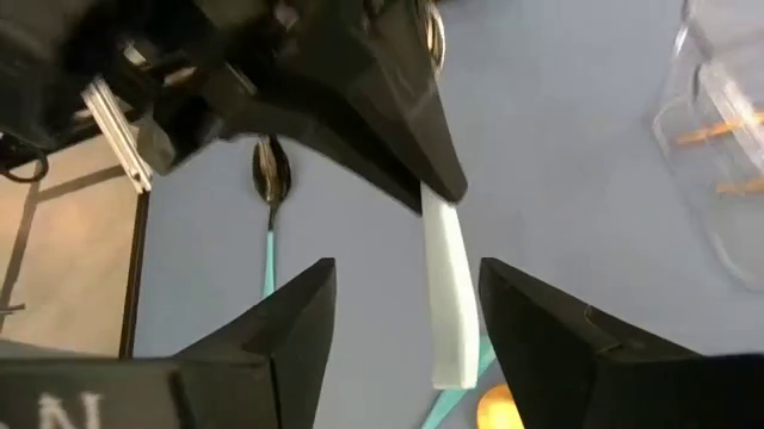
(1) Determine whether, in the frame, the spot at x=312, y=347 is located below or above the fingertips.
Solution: Below
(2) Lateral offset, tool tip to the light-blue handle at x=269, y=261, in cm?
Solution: Left by 10.9 centimeters
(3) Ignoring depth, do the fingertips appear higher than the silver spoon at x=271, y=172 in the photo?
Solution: No
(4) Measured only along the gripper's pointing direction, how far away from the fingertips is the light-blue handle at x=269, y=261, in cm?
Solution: ~21.1 centimeters
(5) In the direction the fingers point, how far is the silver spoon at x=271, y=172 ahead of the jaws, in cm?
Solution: ~25.2 centimeters
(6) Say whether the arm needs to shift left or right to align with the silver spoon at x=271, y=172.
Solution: Left
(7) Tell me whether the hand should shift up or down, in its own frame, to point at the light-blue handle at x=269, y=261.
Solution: Down
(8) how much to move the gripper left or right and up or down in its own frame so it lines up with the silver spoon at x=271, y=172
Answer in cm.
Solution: Left by 11.1 centimeters and down by 3.7 centimeters
